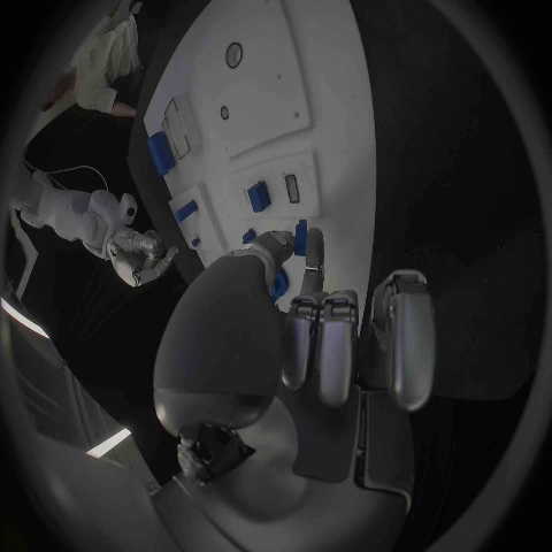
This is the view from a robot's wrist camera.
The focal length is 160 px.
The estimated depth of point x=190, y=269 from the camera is 477 millimetres.
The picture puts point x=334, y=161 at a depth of 118 millimetres.
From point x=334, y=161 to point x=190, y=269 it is 502 millimetres.
